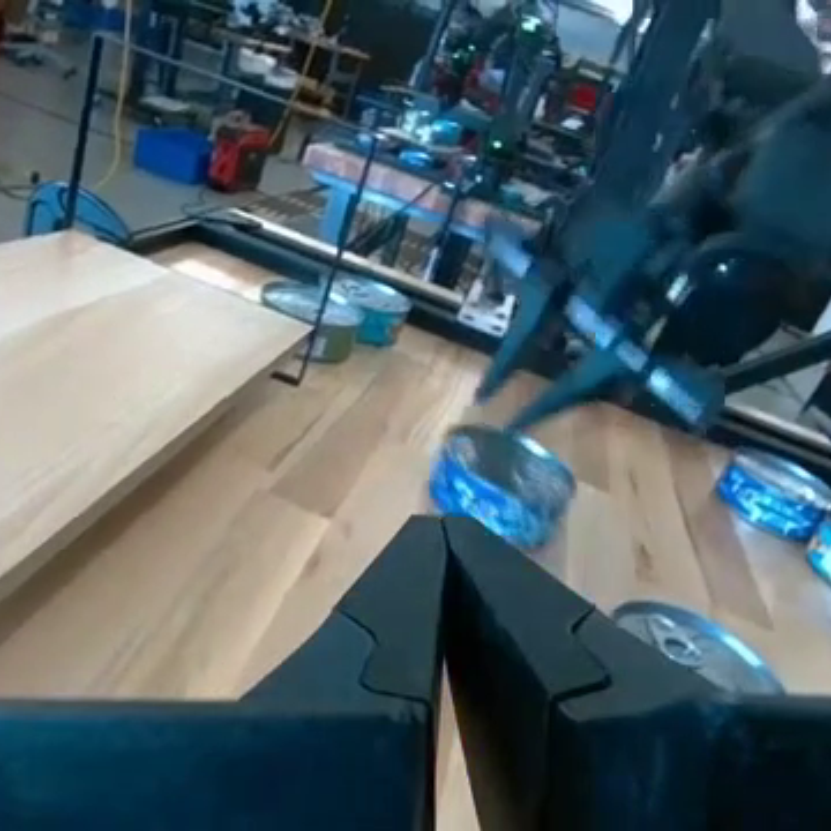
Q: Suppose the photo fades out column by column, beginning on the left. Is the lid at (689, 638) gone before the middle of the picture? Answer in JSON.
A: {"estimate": "no"}
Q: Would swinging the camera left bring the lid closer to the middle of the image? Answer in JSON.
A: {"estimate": "no"}
